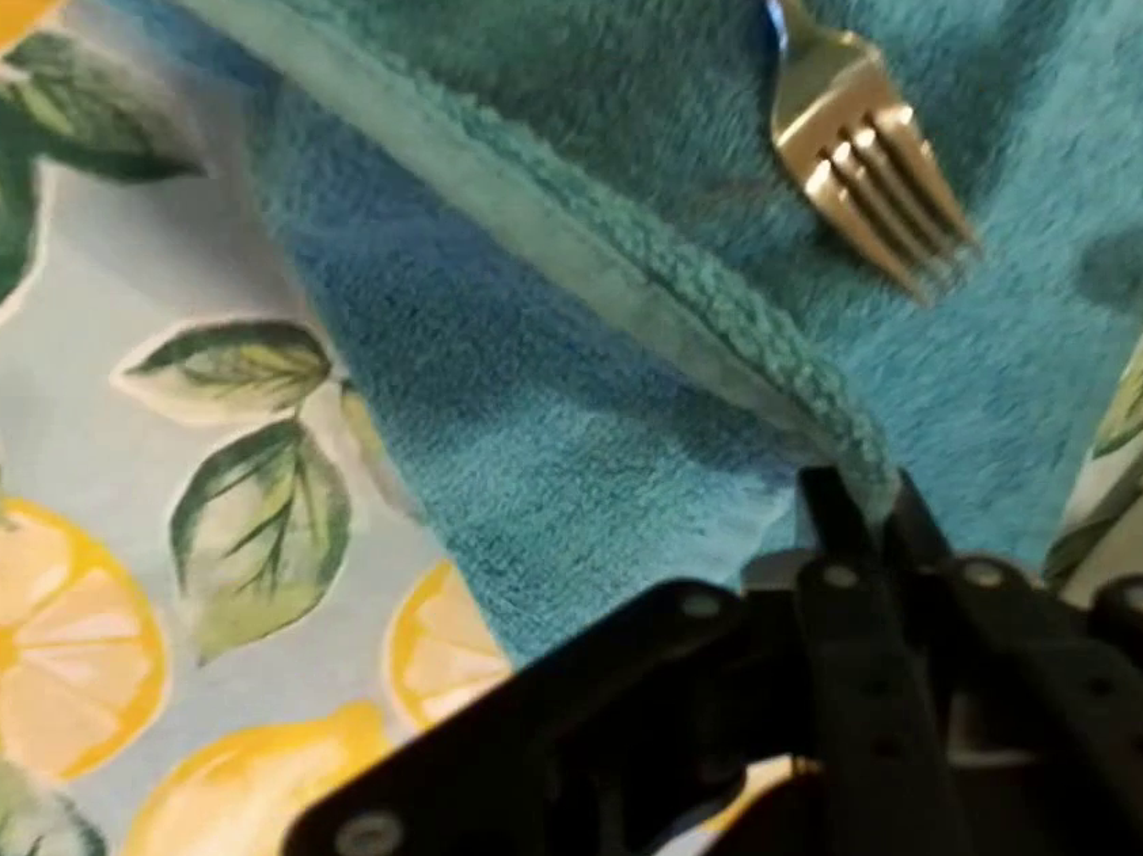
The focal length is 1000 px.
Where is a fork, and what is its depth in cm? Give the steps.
Position in the image: (846, 137)
Edge pixels: (773, 140), (890, 74)
Span in pixels = √((890 - 773)² + (140 - 74)²) = 134 px
Real span ≈ 2.7 cm
Distance = focal length · real span / span in pixels = 1000 · 2.7 / 134 = 20.1 cm
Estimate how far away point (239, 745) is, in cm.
24.1
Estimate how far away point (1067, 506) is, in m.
0.292
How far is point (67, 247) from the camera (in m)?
0.183
